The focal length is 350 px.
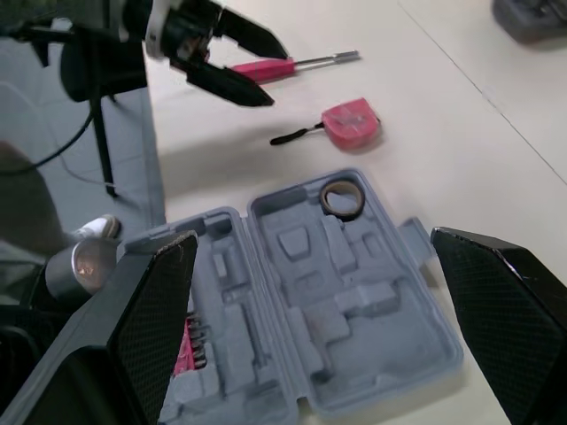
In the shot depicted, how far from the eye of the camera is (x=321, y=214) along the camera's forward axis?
0.338 metres

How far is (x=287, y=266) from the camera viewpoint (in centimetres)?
31.2

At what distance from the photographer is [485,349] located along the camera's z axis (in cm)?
7.8

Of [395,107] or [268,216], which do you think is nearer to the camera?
[268,216]

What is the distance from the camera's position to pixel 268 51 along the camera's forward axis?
343 mm

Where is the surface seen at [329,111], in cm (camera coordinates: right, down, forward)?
(4.8, -11.6, 39.6)

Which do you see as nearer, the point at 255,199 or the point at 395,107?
the point at 255,199

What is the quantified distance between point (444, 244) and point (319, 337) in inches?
8.14

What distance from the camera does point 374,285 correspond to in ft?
0.961

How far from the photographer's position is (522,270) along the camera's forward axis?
6.7cm

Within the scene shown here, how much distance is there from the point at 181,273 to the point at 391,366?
23.1 centimetres

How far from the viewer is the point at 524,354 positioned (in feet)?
0.213

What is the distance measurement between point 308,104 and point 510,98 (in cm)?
24.0

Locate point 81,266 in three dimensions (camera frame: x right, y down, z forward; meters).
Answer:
(-0.237, 0.061, 0.398)

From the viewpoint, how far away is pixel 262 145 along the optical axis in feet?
1.303

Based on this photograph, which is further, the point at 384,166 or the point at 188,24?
the point at 384,166

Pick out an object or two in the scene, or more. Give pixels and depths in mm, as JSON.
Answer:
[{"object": "pink-handled screwdriver", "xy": [283, 66], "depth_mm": 446}]

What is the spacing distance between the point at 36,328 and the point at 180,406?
167 mm
